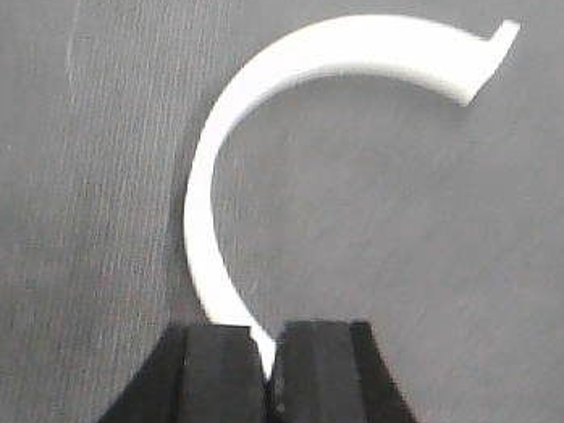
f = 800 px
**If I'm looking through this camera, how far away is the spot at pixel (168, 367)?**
3.9in

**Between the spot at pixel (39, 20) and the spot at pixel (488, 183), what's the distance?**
7.8in

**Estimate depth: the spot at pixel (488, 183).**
13.5in

